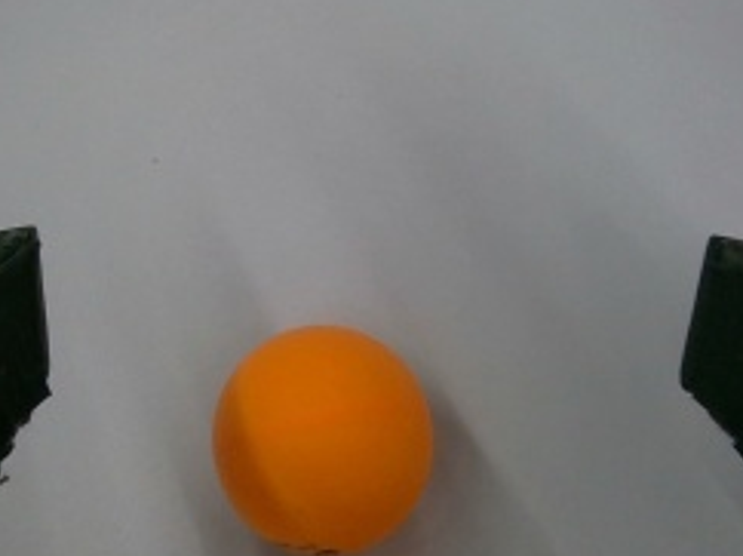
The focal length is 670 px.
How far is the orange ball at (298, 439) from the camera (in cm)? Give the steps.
True size ≈ 3.8 cm
Edges: (213, 439), (431, 439)
Apparent size = 431 − 213 = 218 px
Distance = focal length × true size / apparent size = 670 × 3.8 / 218 = 11.7 cm
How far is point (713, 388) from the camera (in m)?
0.081
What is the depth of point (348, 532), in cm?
10.9
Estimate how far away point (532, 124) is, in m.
0.182
